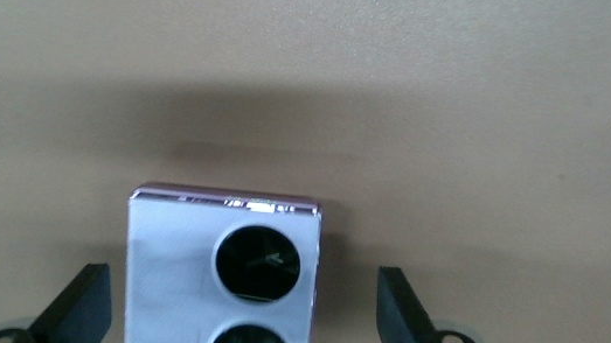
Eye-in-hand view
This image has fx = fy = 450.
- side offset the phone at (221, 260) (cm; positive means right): -0.9
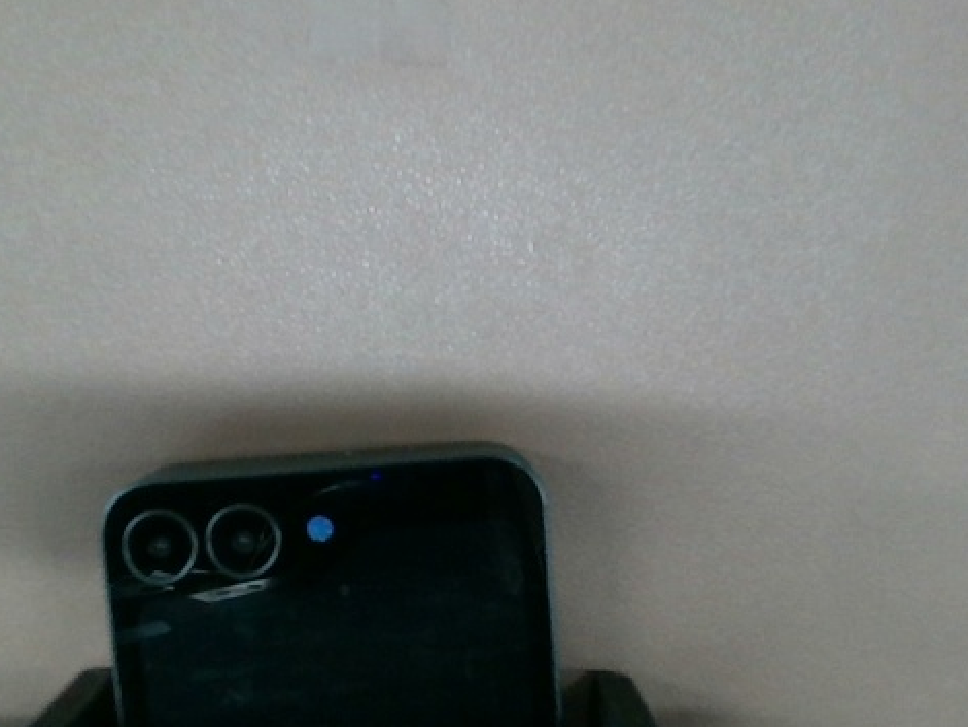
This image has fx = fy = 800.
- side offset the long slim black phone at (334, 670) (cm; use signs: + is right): -0.1
